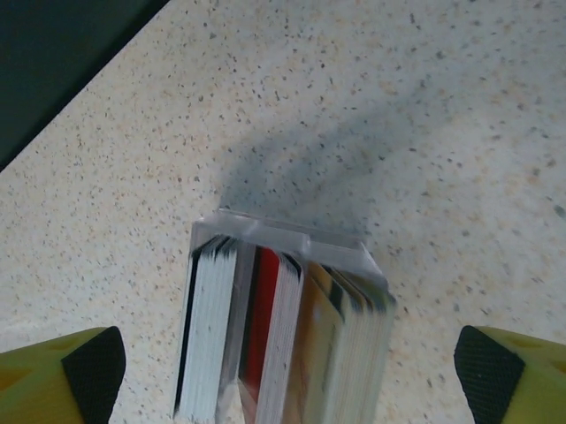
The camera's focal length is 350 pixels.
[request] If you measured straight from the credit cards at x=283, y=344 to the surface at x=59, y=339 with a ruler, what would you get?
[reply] 76 mm
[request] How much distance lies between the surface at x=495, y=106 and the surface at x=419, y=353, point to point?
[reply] 125 mm
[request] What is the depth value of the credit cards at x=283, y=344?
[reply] 132 mm
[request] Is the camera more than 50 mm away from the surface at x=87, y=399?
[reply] Yes
